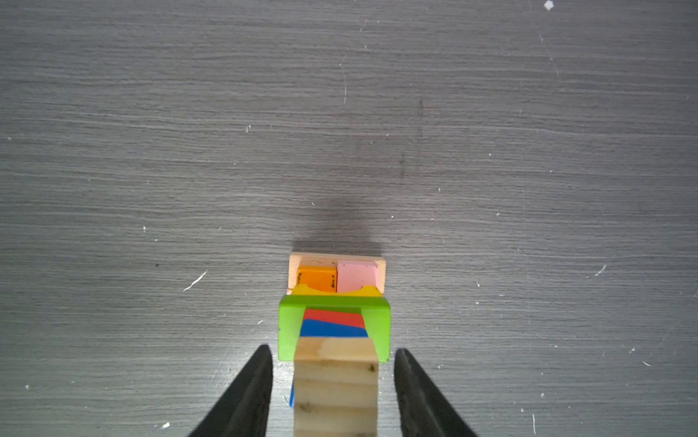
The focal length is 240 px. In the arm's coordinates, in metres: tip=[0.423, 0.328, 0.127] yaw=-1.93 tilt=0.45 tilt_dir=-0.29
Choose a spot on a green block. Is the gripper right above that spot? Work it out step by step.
Green block: pixel (374, 307)
Where the gripper would land: (331, 359)
Offset right in the image ≈ 0.022 m
Offset up in the image ≈ 0.006 m
Image right, in the arm's axes = (cos(yaw), sin(yaw)) = (cos(-1.93), sin(-1.93)) = (-0.352, -0.936)
Image up, in the arm's axes = (-sin(yaw), cos(yaw)) = (0.936, -0.352)
Move = offset right × image right + offset up × image up = 0.022 × (-0.352, -0.936) + 0.006 × (0.936, -0.352) = (-0.002, -0.023) m
Goal = tip + move = (0.423, 0.328) + (-0.002, -0.023) = (0.421, 0.305) m
Distance to move = √((-0.002)² + (-0.023)²) = 0.023 m
Lined up (within 0.02 m)? 0.023 ≥ 0.02, so no
